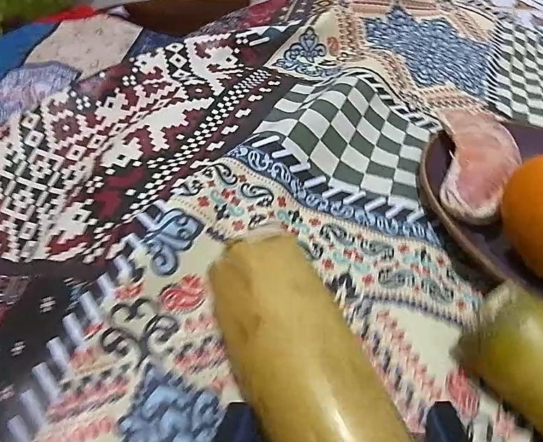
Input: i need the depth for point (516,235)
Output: approx. 15.8 centimeters
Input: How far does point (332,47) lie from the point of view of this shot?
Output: approx. 32.5 centimeters
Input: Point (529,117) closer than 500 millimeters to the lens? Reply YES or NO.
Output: YES
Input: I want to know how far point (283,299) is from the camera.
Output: approx. 12.4 centimeters
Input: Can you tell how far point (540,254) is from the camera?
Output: approx. 15.0 centimeters
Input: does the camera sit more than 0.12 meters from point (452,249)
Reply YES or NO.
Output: YES
